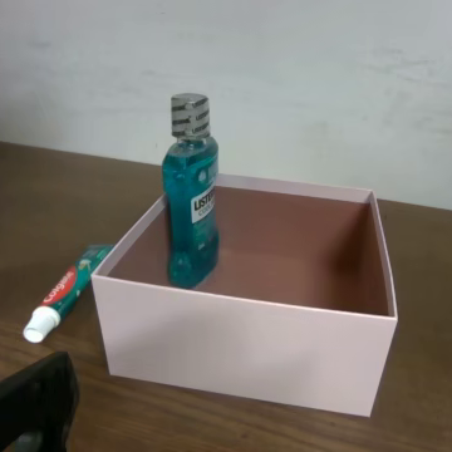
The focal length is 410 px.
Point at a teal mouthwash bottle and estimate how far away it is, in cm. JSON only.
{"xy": [191, 158], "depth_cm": 33.3}
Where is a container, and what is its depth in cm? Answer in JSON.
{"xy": [278, 333], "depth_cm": 25.2}
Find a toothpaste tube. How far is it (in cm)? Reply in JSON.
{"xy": [57, 305], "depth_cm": 33.8}
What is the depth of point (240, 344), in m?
0.262
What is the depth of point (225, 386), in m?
0.286
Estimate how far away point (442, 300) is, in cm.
40.8
